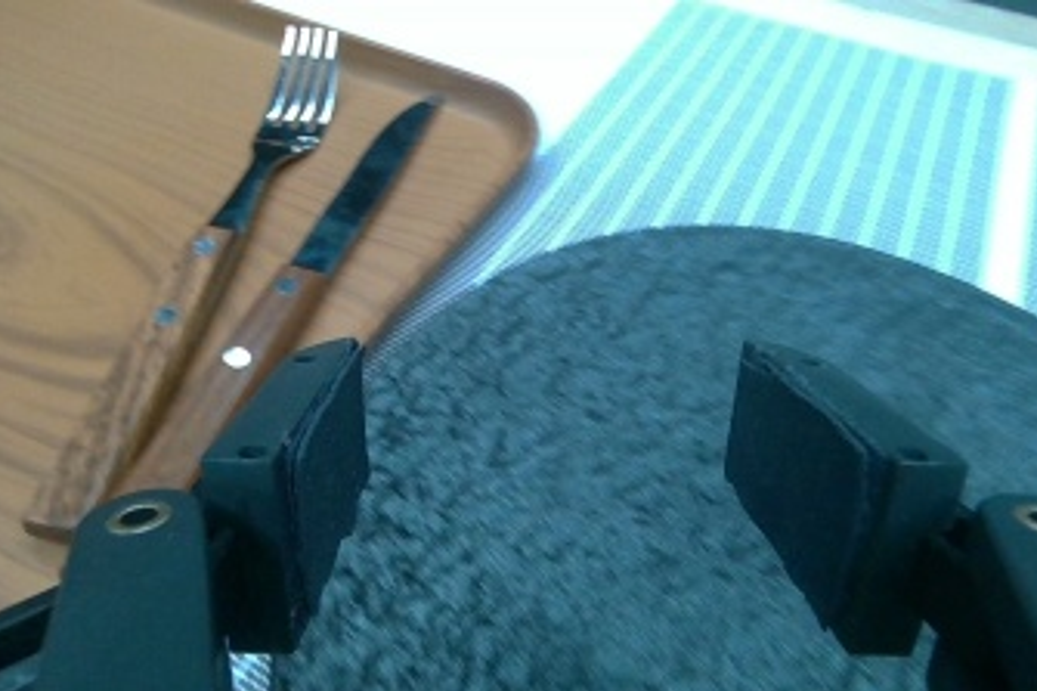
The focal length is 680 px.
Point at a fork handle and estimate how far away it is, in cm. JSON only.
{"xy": [131, 395], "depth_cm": 16.3}
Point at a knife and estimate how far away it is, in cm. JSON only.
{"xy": [165, 469], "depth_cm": 15.0}
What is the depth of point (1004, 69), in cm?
29.7
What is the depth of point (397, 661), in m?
0.124
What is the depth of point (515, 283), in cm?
17.7
